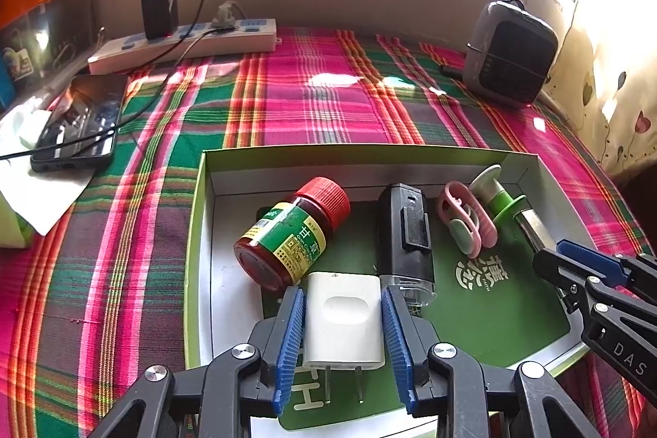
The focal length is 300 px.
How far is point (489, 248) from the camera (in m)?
0.175
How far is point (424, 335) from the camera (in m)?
0.085
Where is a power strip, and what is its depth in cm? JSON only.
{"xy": [250, 39], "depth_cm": 28.8}
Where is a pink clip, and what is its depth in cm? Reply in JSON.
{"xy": [464, 219], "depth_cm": 16.4}
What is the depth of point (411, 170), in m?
0.180
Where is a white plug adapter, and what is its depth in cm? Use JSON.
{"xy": [344, 324], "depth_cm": 11.3}
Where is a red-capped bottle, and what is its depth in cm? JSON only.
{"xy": [293, 238], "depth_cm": 12.2}
